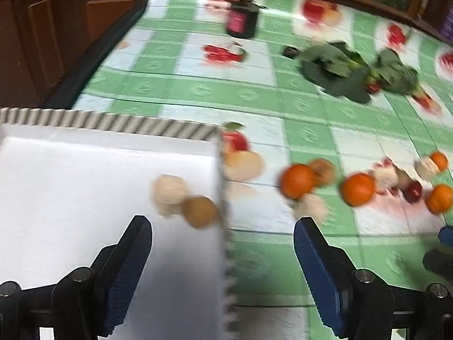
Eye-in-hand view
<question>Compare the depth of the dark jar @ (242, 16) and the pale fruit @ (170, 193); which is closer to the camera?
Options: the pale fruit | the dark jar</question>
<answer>the pale fruit</answer>
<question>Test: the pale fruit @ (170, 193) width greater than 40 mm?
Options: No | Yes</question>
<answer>No</answer>
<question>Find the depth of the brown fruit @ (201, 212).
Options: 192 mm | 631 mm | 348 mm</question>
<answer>192 mm</answer>
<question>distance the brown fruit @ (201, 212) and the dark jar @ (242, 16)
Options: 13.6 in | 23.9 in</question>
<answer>13.6 in</answer>
